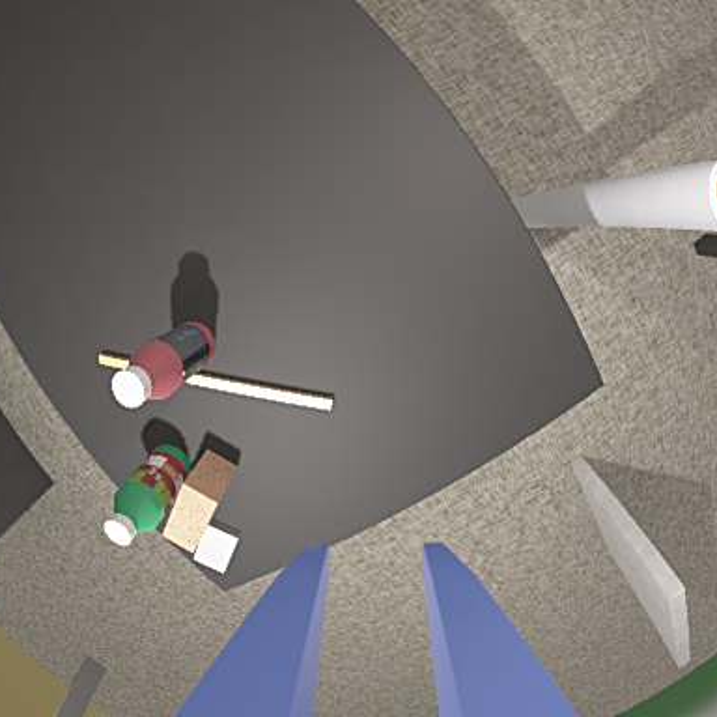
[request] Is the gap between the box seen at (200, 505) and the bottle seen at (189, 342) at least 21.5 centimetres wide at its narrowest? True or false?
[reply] False
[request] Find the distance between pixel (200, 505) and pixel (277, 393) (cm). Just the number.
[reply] 14.3
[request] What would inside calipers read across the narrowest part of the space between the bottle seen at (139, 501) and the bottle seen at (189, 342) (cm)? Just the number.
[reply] 10.8
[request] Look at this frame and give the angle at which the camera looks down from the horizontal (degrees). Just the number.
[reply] 73
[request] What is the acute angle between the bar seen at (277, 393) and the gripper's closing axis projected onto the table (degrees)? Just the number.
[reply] 11
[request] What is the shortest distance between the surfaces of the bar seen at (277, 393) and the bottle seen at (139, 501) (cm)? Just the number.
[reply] 9.0
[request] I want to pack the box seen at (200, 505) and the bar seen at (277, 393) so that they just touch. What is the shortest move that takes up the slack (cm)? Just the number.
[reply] 8.3
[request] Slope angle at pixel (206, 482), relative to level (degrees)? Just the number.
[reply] 89
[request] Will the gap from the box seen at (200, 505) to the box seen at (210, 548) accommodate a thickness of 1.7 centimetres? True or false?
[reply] False
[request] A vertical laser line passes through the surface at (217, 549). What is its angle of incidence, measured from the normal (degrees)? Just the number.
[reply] 0
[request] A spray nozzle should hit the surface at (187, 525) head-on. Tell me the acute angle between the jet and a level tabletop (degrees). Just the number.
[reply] 90
